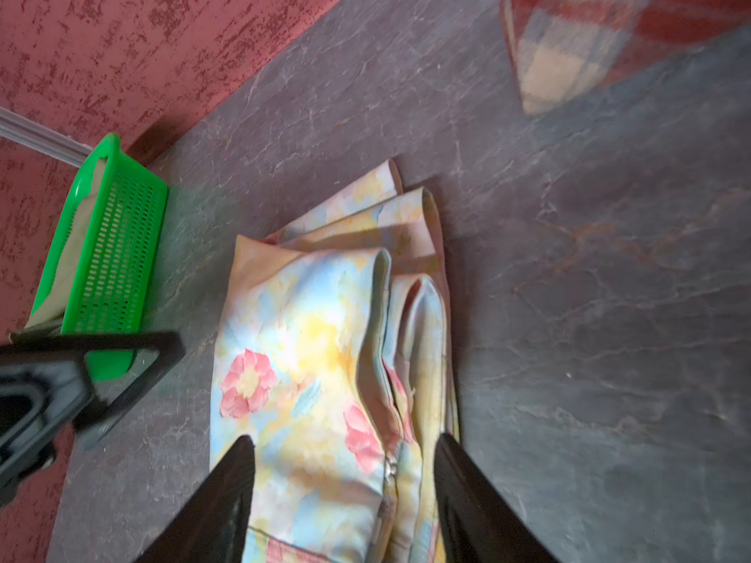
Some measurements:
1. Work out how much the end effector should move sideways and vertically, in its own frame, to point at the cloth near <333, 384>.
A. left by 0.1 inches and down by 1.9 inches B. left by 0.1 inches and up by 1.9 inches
A
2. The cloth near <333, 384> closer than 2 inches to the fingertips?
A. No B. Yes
A
